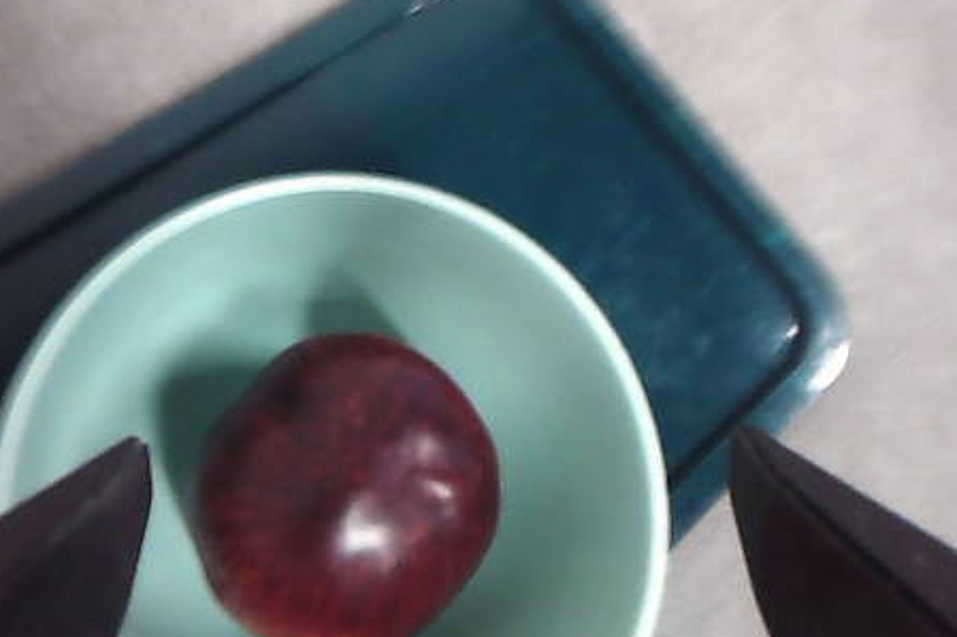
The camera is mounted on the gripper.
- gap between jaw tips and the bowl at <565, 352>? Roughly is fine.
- 0.09 metres
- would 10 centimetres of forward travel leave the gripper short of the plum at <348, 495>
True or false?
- false
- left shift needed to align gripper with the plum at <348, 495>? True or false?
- true
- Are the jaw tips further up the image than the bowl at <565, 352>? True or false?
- false
